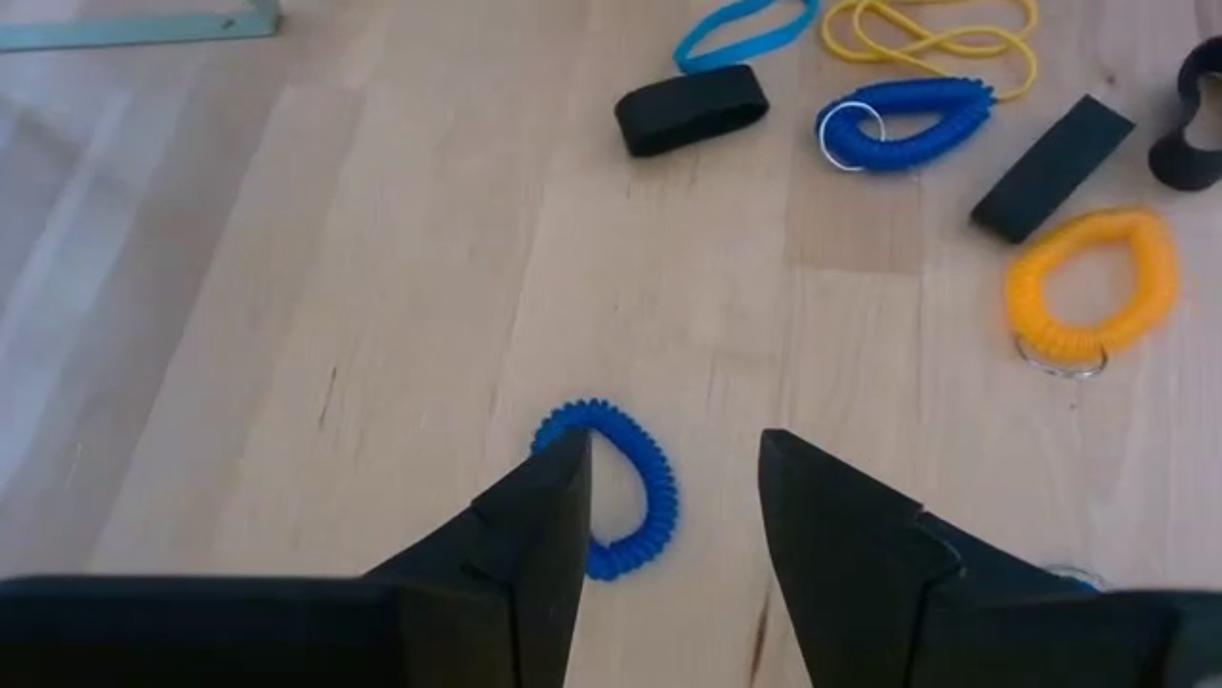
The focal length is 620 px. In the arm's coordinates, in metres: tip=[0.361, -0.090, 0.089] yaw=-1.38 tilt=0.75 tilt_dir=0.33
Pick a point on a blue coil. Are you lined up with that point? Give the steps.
Blue coil: pixel (592, 413)
Where the gripper would land if it went straight down: (688, 523)
Offset right in the picture ≈ -0.031 m
Offset up in the picture ≈ 0.035 m
Picture right, in the arm's axes = (cos(yaw), sin(yaw)) = (cos(-1.38), sin(-1.38)) = (0.190, -0.982)
Picture up, in the arm's axes = (-sin(yaw), cos(yaw)) = (0.982, 0.190)
Move = offset right × picture right + offset up × picture up = -0.031 × (0.190, -0.982) + 0.035 × (0.982, 0.190) = (0.028, 0.037) m
Goal = tip + move = (0.361, -0.090) + (0.028, 0.037) = (0.389, -0.053) m
Length of the move = √(0.028² + 0.037²) = 0.046 m
Lined up (within 0.02 m)? 0.046 ≥ 0.02, so no
